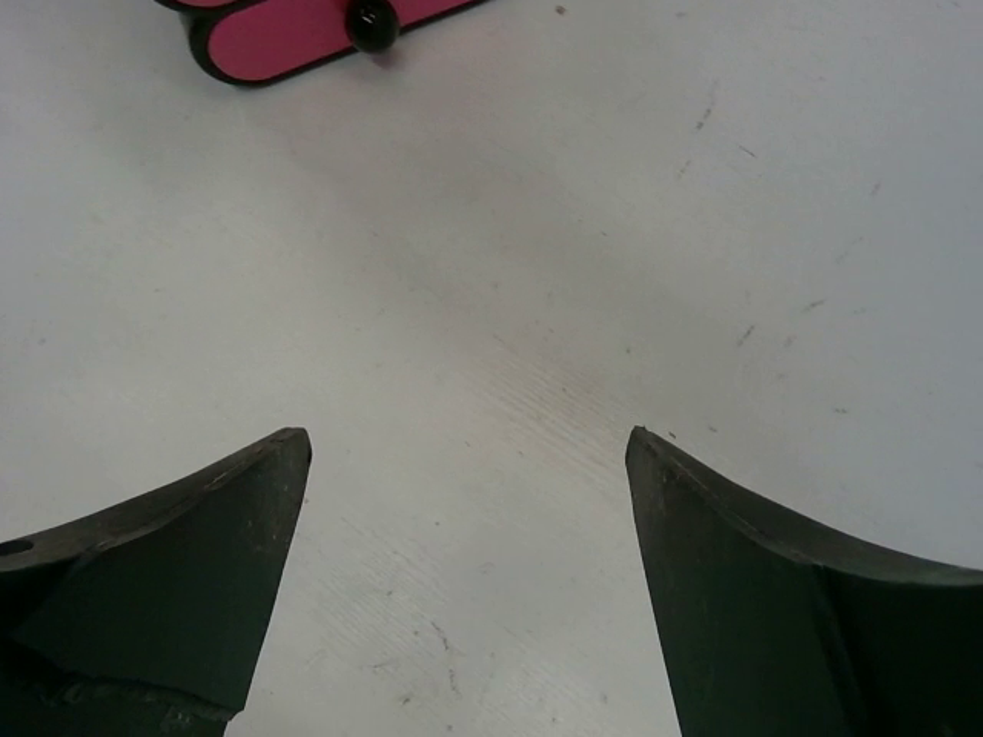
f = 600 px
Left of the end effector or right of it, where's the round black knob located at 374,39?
left
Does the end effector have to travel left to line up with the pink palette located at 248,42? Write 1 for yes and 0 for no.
1
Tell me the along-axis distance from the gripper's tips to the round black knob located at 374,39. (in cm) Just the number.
27.2
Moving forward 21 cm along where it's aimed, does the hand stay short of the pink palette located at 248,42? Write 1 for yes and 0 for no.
1
